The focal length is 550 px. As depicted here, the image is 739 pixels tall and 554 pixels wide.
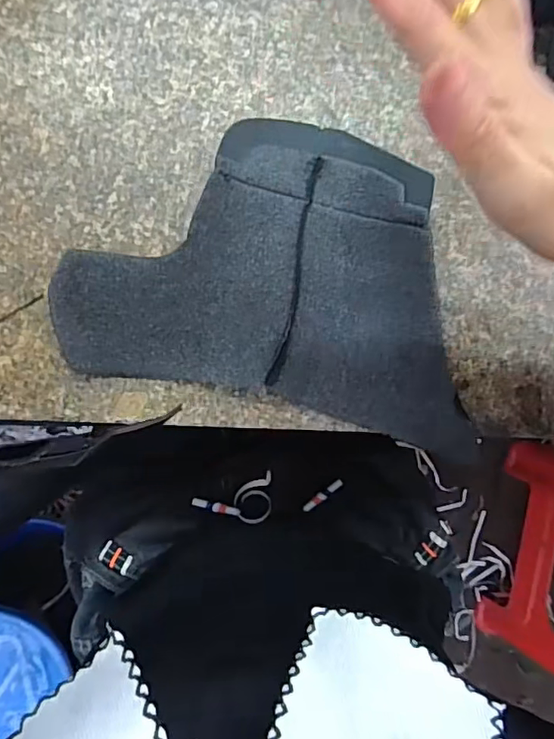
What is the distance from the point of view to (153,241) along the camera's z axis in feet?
1.05

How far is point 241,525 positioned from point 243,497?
0.90 inches

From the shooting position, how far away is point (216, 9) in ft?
1.06

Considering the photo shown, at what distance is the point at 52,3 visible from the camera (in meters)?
0.32

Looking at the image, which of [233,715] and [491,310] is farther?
[491,310]

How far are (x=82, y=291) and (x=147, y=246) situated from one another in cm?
4.5

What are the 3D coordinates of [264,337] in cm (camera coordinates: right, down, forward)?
(-0.7, -1.8, 31.1)

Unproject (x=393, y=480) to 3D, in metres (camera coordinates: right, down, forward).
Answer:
(0.097, 0.092, 0.457)

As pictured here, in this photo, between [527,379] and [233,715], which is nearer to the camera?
[233,715]

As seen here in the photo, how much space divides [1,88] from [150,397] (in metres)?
0.20

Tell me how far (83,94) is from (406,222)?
0.20 meters

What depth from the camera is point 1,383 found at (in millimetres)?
311

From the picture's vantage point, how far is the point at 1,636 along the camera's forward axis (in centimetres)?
82.6

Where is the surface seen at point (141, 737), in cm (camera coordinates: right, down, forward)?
(-4.9, 13.4, 19.9)

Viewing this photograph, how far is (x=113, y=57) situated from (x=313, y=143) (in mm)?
126

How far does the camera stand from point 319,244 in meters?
0.32

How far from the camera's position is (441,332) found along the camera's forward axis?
331mm

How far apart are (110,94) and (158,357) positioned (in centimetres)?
15.5

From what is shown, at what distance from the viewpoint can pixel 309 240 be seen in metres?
0.32

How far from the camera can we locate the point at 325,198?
324 millimetres
